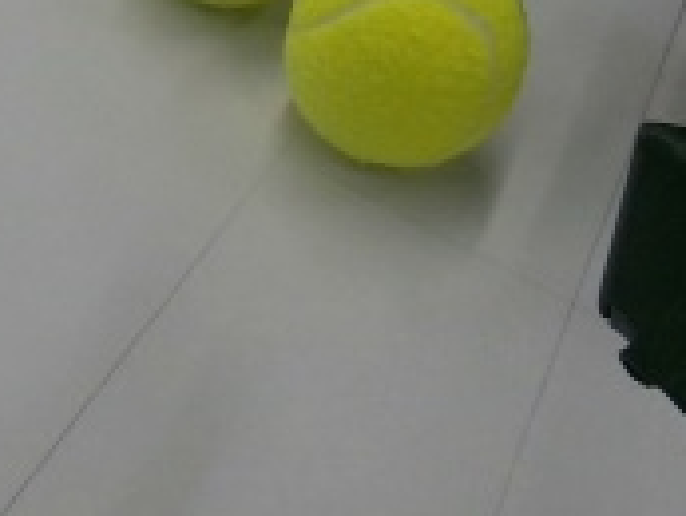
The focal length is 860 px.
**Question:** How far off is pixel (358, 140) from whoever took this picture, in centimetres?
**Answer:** 23.9 centimetres.

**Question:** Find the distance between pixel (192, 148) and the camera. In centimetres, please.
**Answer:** 25.2 centimetres.

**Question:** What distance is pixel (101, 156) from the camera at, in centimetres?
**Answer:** 24.0 centimetres.

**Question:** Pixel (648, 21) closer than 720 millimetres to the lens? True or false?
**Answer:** True.

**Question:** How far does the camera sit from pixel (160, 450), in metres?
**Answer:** 0.192 metres.

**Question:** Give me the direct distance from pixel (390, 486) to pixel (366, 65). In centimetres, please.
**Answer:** 10.3 centimetres.

